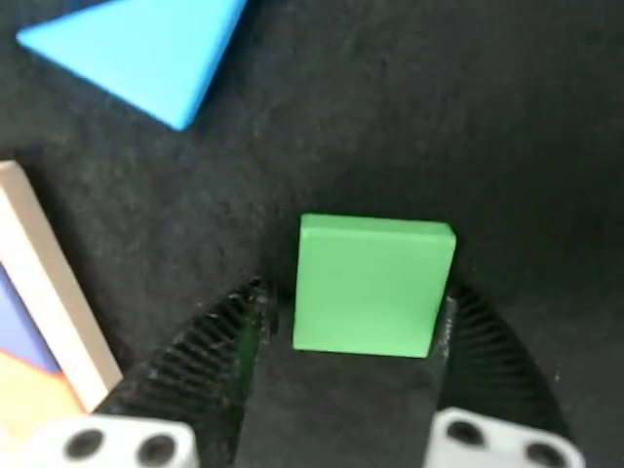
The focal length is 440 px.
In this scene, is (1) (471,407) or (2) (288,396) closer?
(1) (471,407)

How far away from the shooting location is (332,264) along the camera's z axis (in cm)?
10.8

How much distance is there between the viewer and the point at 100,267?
11.7cm

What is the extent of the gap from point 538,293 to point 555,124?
4.5 cm

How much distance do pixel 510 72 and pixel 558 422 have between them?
67 mm

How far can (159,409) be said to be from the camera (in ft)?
0.275

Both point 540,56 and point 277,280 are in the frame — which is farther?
point 277,280

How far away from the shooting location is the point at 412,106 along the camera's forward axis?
0.093 metres

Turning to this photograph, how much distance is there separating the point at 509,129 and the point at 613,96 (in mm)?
21

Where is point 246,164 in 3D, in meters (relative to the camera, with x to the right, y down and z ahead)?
(-0.014, -0.014, 0.101)

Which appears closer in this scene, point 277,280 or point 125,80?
point 125,80

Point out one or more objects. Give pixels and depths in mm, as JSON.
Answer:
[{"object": "green square", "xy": [372, 285], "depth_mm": 111}]

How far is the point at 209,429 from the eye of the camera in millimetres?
82

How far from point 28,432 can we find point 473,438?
0.457 feet

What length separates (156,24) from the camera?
0.087 m

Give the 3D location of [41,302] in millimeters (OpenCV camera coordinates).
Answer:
(-69, 20, 116)

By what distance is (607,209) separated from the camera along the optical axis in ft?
0.339

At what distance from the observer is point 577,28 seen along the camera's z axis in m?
0.085
